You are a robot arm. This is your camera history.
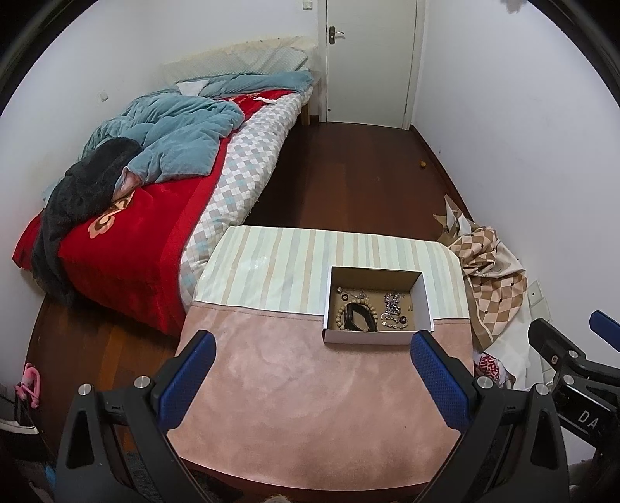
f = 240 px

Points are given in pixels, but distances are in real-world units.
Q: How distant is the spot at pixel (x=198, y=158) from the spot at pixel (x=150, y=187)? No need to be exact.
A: approx. 0.20 m
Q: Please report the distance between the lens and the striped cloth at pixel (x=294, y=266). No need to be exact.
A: approx. 0.50 m
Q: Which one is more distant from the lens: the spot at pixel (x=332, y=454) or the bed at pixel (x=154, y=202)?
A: the bed at pixel (x=154, y=202)
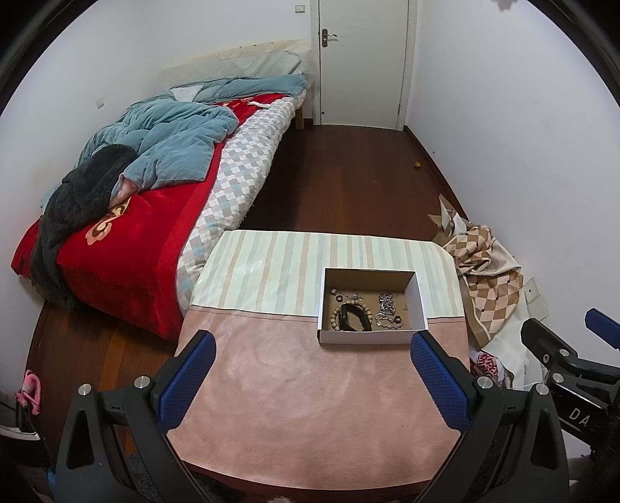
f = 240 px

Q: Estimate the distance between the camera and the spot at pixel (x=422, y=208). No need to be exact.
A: approx. 1.31 m
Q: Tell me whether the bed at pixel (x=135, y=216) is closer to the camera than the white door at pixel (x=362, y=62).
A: yes
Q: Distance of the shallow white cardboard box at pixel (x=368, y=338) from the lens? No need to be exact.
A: approx. 0.37 m
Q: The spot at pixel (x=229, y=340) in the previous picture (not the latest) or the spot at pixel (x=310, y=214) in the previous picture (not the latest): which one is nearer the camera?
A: the spot at pixel (x=229, y=340) in the previous picture (not the latest)
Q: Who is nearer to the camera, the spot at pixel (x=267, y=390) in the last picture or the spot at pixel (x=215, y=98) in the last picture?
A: the spot at pixel (x=267, y=390) in the last picture
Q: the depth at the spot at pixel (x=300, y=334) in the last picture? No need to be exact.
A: approx. 0.42 m
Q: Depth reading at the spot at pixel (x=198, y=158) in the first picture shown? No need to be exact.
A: approx. 0.64 m
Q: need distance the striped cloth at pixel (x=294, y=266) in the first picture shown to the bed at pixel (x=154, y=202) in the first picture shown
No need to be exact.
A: approx. 0.47 m
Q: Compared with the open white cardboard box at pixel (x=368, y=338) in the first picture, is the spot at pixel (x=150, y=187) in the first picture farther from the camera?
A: yes
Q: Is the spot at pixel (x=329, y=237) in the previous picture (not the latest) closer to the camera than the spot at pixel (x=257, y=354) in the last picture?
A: no
